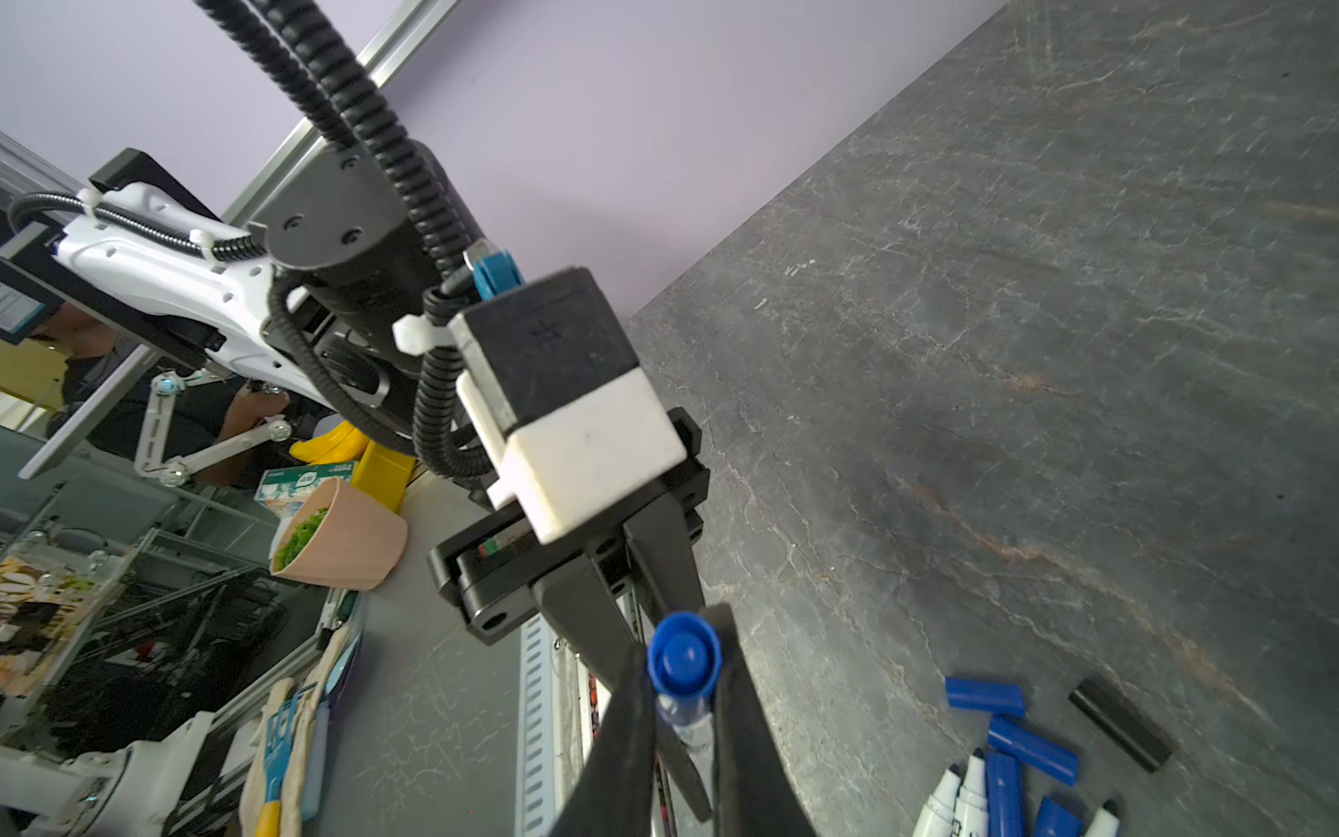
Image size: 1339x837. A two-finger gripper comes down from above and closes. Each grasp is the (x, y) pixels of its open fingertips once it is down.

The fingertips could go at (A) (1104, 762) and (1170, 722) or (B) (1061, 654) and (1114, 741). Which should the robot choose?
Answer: A

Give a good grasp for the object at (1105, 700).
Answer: [[1064, 672], [1185, 782]]

